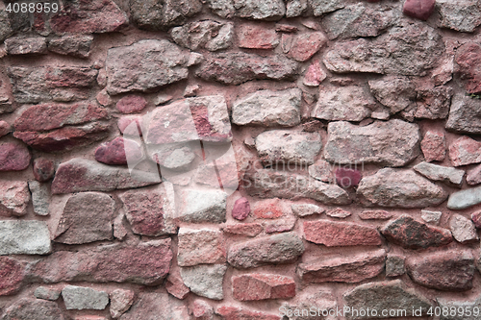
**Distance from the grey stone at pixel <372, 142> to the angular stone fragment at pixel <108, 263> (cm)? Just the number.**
91.7

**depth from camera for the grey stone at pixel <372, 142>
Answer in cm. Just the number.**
134.9

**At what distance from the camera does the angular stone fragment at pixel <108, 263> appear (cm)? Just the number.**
135.4

